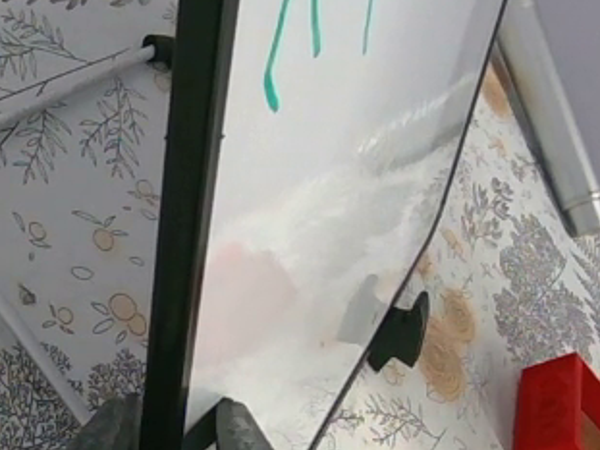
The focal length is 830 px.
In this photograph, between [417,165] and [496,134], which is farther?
[496,134]

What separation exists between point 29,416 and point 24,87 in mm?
114

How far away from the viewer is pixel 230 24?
0.10 m

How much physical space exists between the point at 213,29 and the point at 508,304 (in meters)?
0.43

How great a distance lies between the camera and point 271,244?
0.456 ft

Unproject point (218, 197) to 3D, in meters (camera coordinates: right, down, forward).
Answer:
(-0.011, -0.003, 0.108)

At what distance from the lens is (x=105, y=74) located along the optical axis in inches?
12.22

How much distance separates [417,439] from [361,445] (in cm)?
4.3

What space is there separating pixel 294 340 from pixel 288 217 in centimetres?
4.5

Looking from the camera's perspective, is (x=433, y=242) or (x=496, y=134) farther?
(x=496, y=134)

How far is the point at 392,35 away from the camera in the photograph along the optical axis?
0.583ft

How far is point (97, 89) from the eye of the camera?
0.994 feet

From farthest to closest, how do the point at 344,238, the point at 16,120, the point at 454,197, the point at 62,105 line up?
the point at 454,197
the point at 62,105
the point at 16,120
the point at 344,238

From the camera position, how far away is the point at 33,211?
0.26 m

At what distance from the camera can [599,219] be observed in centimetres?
63.5

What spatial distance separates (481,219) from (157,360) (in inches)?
16.91

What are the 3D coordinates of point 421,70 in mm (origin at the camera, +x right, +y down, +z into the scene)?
(30, -39, 223)

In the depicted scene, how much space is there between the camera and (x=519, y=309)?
0.51 metres

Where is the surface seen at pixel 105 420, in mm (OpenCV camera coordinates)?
(-30, 30, 122)

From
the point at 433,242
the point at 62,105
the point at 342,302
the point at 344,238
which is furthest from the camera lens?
the point at 433,242

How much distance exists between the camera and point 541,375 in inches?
18.01

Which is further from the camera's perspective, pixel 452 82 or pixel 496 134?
pixel 496 134

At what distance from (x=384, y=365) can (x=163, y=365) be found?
0.26 meters
